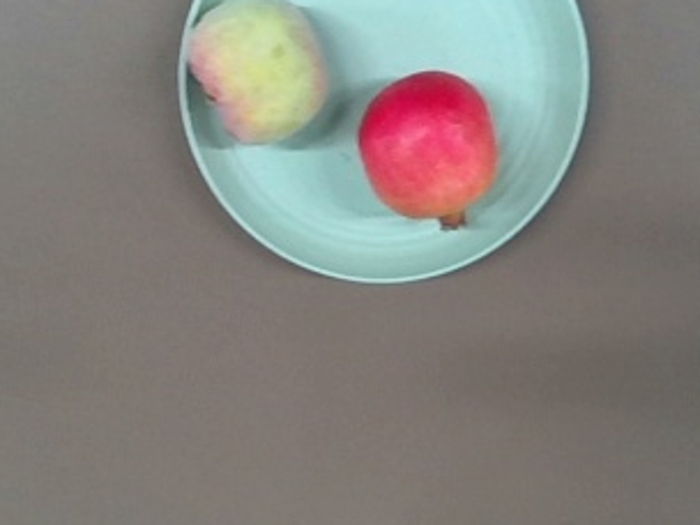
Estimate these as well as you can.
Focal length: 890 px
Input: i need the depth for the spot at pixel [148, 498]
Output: 0.593 m
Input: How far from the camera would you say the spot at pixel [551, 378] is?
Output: 0.562 m
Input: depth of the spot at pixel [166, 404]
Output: 0.574 m
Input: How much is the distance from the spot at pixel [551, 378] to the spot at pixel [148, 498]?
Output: 0.275 m
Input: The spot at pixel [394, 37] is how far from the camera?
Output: 0.507 m
